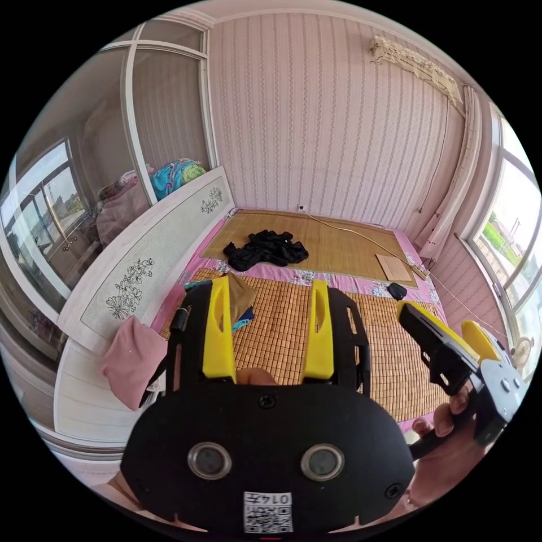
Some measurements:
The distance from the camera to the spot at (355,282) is 1.13 m.
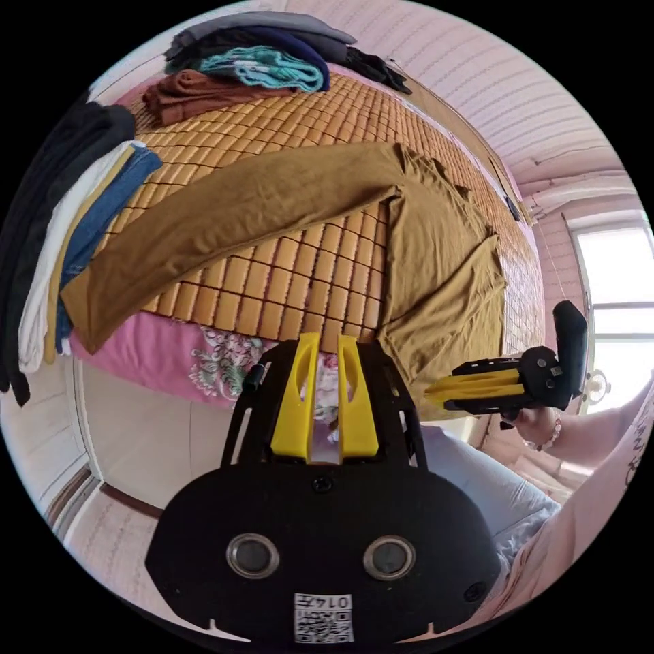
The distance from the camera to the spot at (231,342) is 0.22 m.
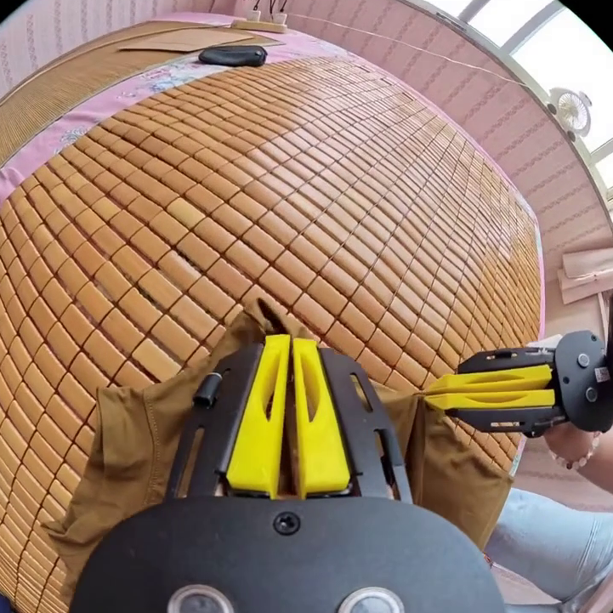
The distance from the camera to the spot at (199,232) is 0.21 m.
